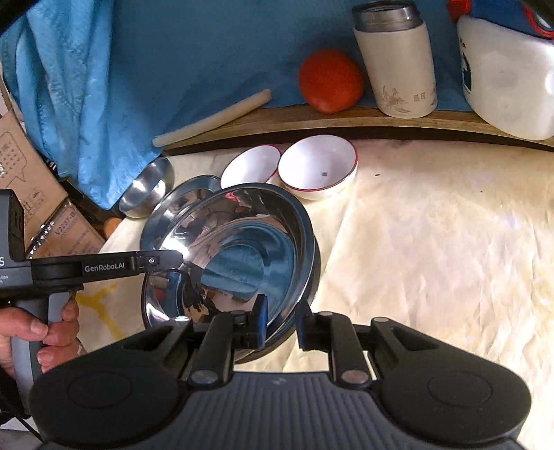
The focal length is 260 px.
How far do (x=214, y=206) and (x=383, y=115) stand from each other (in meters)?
0.19

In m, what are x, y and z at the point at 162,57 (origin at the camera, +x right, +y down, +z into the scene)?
(-0.180, -0.271, 0.288)

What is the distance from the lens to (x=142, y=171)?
0.43 metres

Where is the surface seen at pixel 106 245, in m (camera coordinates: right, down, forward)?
(-0.309, 0.014, 0.381)

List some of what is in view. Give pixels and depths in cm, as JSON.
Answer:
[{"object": "counter", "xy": [432, 242], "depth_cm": 19.9}]

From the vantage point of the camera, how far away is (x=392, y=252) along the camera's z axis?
0.698ft

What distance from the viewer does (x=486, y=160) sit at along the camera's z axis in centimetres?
19.0

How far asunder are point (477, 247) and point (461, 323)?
69 mm

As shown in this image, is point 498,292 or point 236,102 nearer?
point 498,292

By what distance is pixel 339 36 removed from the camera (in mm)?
198

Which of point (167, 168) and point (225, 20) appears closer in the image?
point (225, 20)

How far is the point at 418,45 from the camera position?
5.53 inches

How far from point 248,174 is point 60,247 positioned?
1.174 feet

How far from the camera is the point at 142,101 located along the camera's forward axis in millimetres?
349

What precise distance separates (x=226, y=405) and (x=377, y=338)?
2.20 inches

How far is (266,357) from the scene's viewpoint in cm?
20.6

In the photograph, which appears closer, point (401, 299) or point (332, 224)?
point (401, 299)

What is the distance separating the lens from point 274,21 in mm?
211
